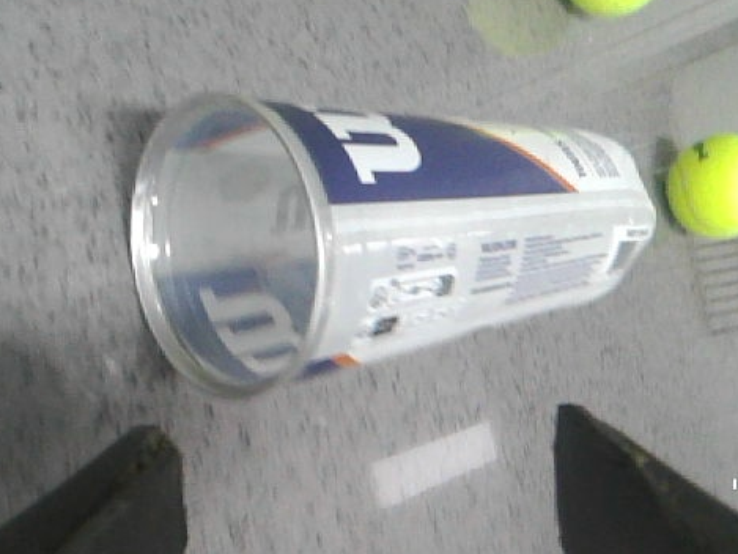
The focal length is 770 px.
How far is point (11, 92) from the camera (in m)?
0.20
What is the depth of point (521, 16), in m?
0.41
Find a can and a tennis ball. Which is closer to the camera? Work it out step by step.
Can: at (466, 202), depth ≈ 21.1 cm
Tennis ball: at (724, 178), depth ≈ 47.3 cm
Compare the depths: 21.1 < 47.3
Closer: can
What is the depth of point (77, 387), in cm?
19.6
